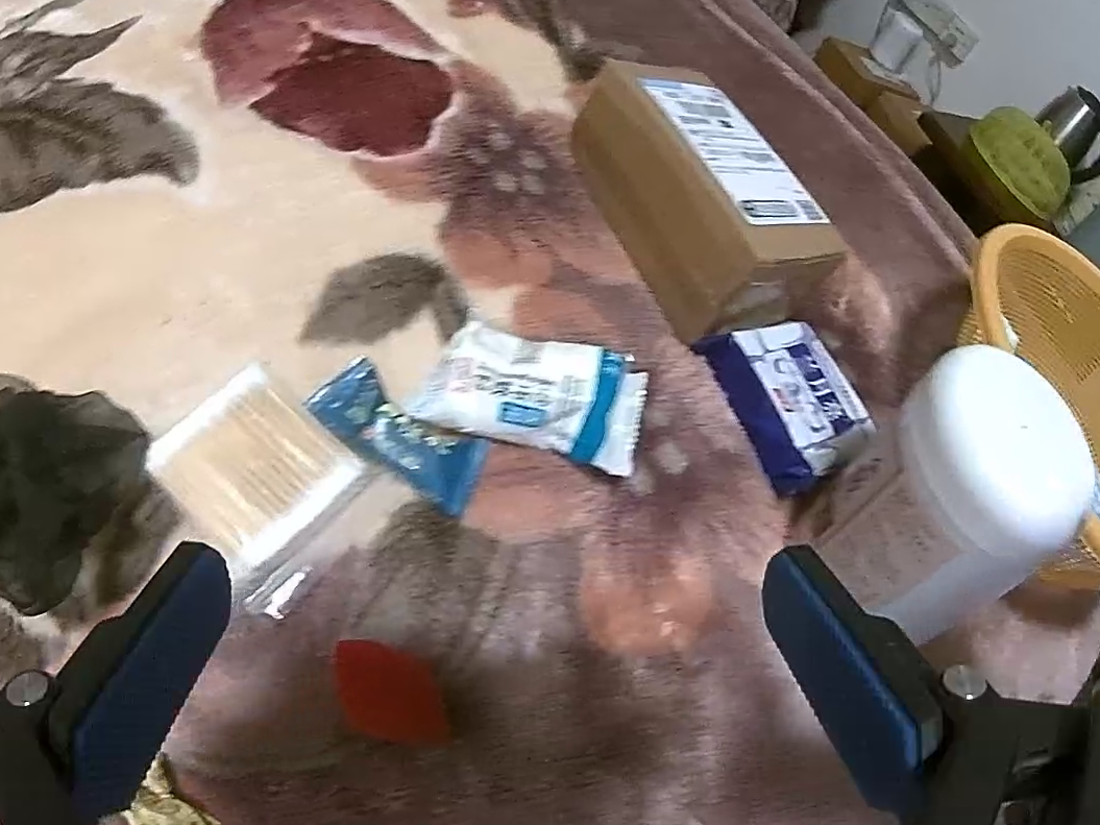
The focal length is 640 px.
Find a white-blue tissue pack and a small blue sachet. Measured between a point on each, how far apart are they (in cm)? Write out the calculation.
White-blue tissue pack: at (537, 392), depth ≈ 27.2 cm
Small blue sachet: at (402, 435), depth ≈ 26.6 cm
Difference in the image plane ≈ 5.9 cm
Depth difference = 27.2 - 26.6 = 0.6 cm
Total distance = √(difference in the image plane² + depth difference²) = √(5.9² + 0.6²) = 5.9 cm
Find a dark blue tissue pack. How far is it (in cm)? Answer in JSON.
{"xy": [792, 399], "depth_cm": 32.5}
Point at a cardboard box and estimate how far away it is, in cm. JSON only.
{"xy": [704, 194], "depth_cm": 32.1}
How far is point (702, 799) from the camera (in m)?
0.222
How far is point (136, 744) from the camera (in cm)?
6.8
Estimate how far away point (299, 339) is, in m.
0.299
